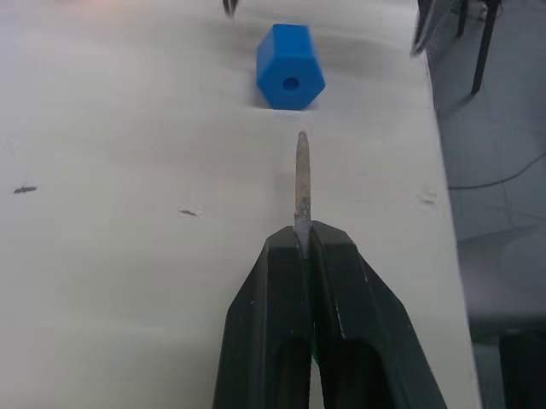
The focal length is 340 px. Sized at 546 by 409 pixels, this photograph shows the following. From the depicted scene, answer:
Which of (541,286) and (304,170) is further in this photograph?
(541,286)

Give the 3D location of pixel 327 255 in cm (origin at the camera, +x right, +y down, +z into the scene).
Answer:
(1.2, 1.1, 7.2)

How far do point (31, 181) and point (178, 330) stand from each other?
86mm

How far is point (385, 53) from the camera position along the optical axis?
20.3cm

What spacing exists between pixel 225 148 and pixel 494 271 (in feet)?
0.876

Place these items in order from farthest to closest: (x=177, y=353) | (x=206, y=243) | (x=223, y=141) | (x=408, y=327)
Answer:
(x=223, y=141)
(x=206, y=243)
(x=177, y=353)
(x=408, y=327)

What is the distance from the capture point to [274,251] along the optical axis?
0.243 feet

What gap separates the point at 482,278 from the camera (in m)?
0.296

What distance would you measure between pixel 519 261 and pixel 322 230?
269 millimetres

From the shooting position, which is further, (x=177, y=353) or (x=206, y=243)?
(x=206, y=243)

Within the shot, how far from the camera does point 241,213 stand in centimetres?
12.9

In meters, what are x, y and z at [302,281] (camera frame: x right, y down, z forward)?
(0.006, 0.015, 0.066)

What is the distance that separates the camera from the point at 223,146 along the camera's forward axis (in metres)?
0.147

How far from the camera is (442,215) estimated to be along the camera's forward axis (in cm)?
13.9

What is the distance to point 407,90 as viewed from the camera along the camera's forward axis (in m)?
0.185

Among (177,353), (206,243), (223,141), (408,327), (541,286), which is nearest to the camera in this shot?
(408,327)

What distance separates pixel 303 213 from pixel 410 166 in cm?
7.7

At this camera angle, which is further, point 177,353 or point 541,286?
point 541,286

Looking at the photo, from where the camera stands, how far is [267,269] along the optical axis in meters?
0.069

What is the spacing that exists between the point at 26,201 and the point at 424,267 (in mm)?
151

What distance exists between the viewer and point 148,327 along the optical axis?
4.03 inches

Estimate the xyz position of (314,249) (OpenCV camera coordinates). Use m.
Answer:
(0.010, 0.011, 0.080)
